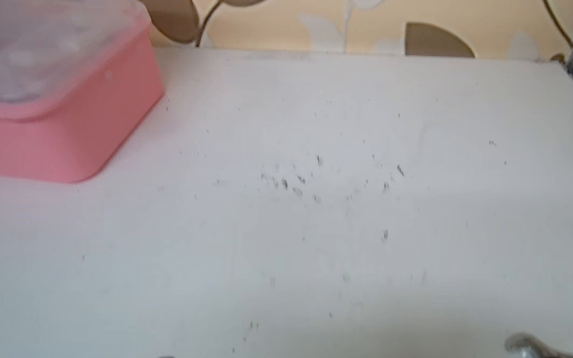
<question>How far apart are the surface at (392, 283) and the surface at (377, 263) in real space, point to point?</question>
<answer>about 17 mm</answer>
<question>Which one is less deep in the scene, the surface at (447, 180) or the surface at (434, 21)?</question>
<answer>the surface at (447, 180)</answer>
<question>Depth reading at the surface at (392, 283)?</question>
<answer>about 232 mm</answer>
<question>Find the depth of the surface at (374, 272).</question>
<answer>about 239 mm</answer>
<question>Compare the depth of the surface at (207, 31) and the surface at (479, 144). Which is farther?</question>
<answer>the surface at (207, 31)</answer>
